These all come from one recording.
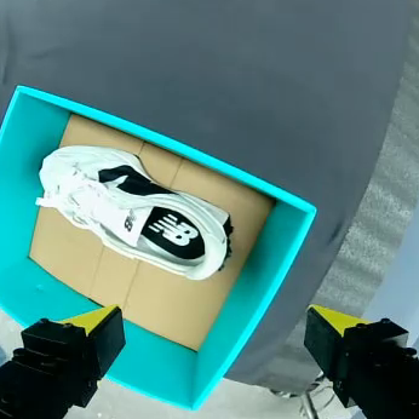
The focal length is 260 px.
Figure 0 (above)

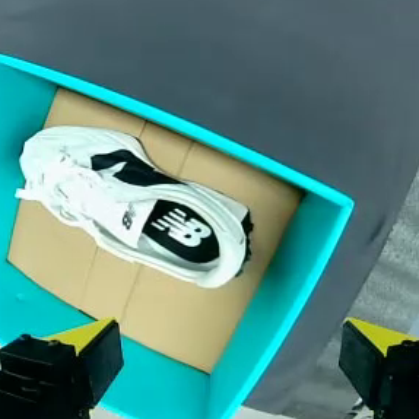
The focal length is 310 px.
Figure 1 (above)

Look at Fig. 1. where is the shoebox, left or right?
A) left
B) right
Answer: A
